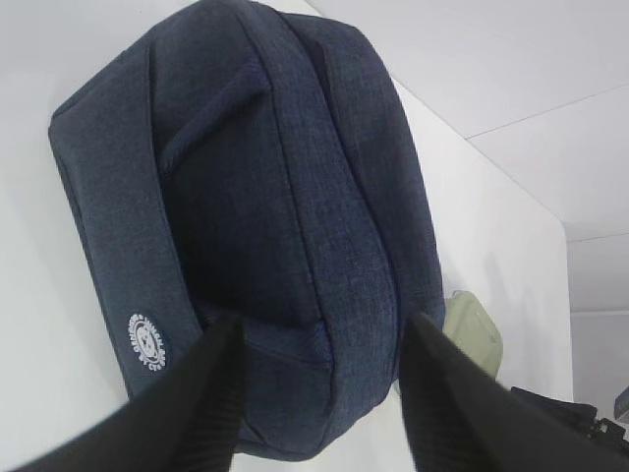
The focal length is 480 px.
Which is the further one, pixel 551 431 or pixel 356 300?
pixel 356 300

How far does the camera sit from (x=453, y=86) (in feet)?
1.906

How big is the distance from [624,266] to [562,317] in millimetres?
293

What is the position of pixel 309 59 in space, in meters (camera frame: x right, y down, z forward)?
(-0.003, -0.075, 0.228)

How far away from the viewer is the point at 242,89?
19.9cm

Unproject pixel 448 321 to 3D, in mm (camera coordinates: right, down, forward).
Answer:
(133, 100, 482)

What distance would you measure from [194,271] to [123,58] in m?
0.122

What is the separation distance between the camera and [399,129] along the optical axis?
26.0cm

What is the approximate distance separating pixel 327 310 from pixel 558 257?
749mm

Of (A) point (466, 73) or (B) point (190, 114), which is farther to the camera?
(A) point (466, 73)

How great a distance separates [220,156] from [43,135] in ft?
0.526

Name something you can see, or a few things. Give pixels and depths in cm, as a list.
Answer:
- lunch bag (264,216): 20.2 cm

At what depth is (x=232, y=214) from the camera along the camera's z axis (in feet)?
0.707

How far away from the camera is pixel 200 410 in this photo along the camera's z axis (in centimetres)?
8.0

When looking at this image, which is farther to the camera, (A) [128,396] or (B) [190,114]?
(A) [128,396]

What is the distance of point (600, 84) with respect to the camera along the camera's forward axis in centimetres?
54.0

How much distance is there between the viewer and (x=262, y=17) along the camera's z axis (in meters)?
0.212

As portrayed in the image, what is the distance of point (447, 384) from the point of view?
3.31 inches
